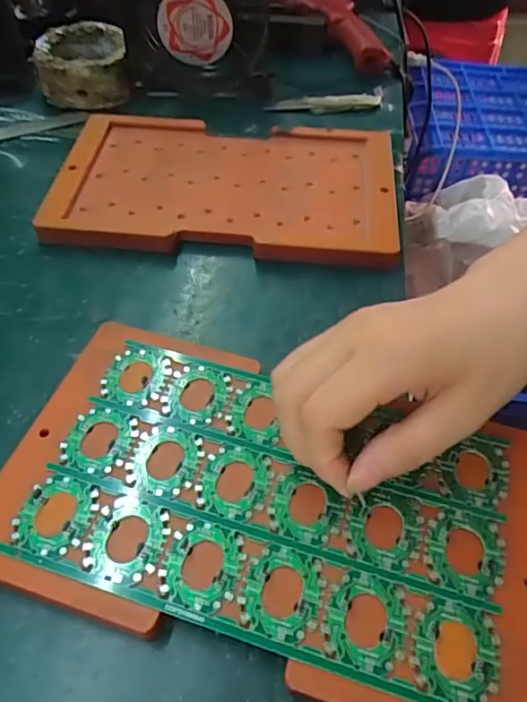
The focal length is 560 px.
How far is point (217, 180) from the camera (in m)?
0.399
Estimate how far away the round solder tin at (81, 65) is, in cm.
49.5
